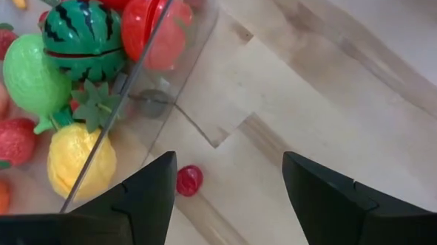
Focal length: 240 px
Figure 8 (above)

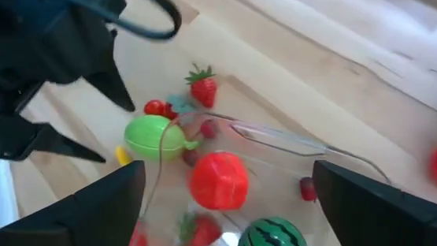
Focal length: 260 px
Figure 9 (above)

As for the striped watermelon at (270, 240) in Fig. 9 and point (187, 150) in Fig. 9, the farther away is point (187, 150) in Fig. 9.
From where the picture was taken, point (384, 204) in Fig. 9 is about 2.8 inches away.
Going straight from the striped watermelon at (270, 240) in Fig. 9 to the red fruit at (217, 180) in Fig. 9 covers 2.7 inches.
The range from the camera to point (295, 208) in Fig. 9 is 10.6 inches.
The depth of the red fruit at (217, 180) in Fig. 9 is 9.2 inches.
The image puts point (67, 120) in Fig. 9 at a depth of 13.7 inches.
